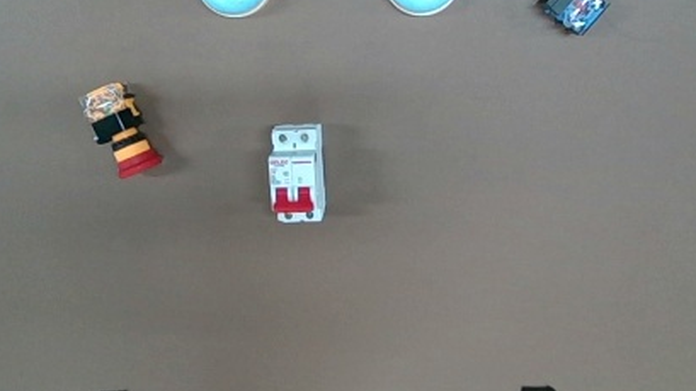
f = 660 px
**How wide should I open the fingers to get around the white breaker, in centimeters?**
Approx. 4.0 centimeters

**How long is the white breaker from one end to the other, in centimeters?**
Approx. 7.6 centimeters

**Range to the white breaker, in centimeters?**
Approx. 50.5 centimeters

